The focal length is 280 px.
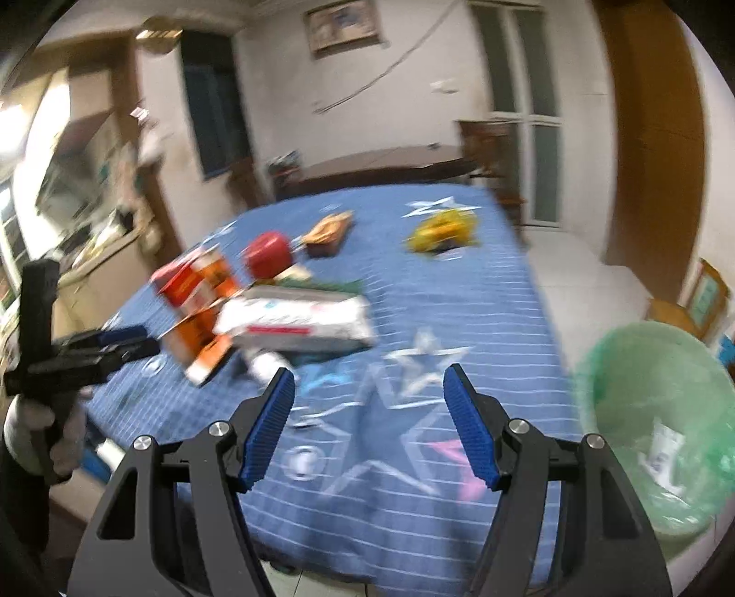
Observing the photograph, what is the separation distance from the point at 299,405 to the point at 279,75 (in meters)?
2.704

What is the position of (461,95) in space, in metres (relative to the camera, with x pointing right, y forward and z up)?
(0.688, 1.631, 1.579)

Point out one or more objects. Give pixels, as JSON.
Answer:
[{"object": "pale green plastic bag", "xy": [661, 423]}]

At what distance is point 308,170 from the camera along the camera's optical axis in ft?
5.076

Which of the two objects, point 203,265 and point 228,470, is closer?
point 228,470

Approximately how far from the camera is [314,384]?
228 millimetres

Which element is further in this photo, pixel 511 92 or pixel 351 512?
pixel 511 92

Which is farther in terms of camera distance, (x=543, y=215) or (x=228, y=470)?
(x=543, y=215)

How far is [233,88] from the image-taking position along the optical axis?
170.2cm

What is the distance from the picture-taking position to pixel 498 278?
31.1 cm

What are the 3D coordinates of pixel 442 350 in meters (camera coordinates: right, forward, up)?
(0.061, 0.236, -0.041)

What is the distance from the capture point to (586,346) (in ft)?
3.294

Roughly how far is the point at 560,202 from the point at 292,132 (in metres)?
2.434

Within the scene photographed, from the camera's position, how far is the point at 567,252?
5.557 feet

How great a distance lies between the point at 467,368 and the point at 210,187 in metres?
2.000

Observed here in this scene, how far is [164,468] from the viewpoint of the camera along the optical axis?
5.2cm

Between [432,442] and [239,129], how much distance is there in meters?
2.646

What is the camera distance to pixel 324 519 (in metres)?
0.134
